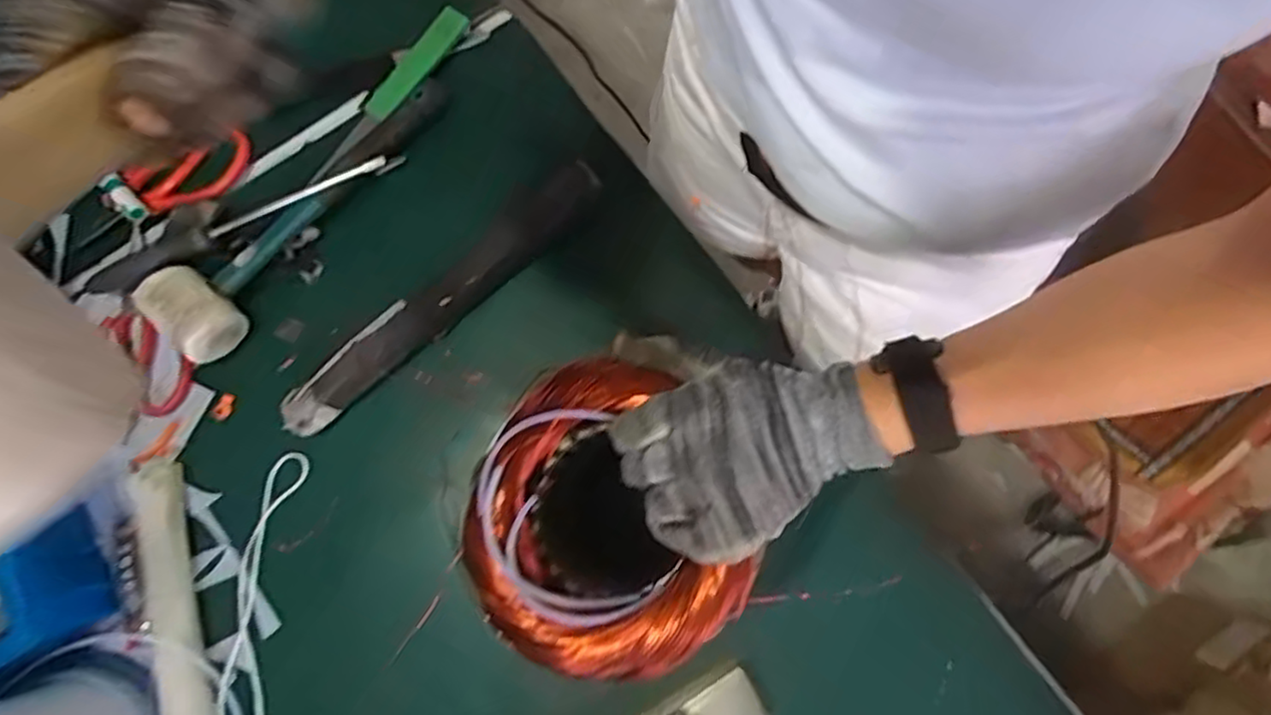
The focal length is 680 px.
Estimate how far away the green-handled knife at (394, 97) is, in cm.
58.2
